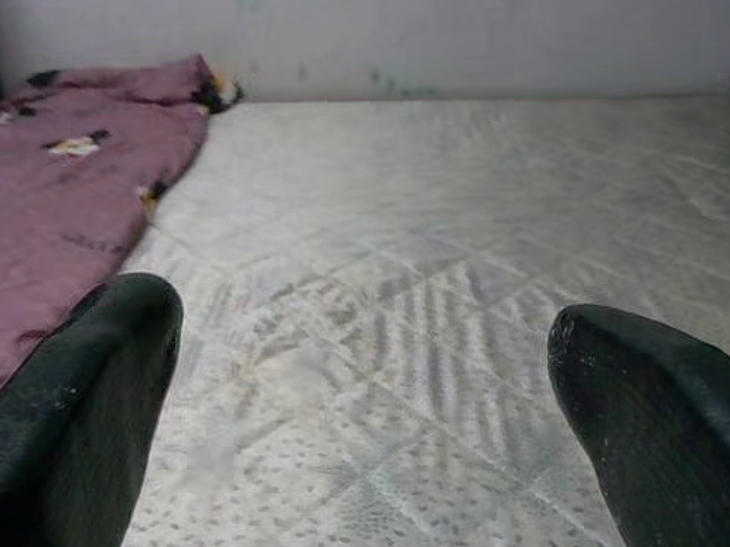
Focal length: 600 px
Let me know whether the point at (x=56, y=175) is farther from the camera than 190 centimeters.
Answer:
No
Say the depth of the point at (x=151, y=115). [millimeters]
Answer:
Approx. 1261 millimeters
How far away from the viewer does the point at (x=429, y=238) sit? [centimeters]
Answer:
Approx. 88.3 centimeters
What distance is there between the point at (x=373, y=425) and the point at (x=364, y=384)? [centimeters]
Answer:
Approx. 5.9 centimeters
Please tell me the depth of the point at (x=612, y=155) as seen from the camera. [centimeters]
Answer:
Approx. 113.9 centimeters
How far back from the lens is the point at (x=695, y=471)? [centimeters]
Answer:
Approx. 6.8 centimeters
